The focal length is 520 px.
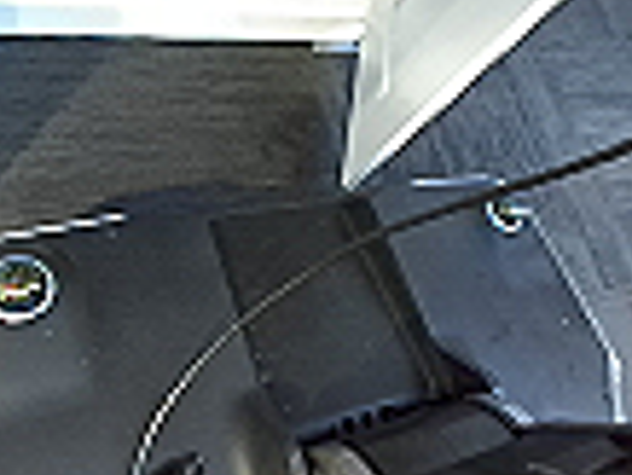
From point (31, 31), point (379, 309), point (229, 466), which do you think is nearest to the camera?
point (229, 466)

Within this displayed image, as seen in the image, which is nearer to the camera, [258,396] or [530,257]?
[258,396]

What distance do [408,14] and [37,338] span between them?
0.696m

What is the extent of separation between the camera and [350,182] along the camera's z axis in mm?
859

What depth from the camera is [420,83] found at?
70.0 cm

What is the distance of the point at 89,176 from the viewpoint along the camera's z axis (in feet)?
2.433

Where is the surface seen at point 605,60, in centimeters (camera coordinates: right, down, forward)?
(74.5, -45.6, 142.9)

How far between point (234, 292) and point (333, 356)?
11.7 cm

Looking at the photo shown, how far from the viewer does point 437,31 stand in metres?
0.700

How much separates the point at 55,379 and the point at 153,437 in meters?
0.088

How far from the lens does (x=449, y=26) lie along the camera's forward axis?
2.218 feet

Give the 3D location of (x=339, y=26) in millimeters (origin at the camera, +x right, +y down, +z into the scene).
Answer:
(43, -409, 1031)

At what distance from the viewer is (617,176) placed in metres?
1.247

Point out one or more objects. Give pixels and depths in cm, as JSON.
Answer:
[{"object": "white panel", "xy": [443, 60], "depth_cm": 65.9}]

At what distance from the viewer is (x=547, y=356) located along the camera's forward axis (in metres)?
0.592

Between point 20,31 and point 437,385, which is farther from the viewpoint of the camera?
point 20,31

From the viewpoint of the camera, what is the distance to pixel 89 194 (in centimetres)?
73.2

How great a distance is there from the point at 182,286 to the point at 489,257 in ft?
1.201
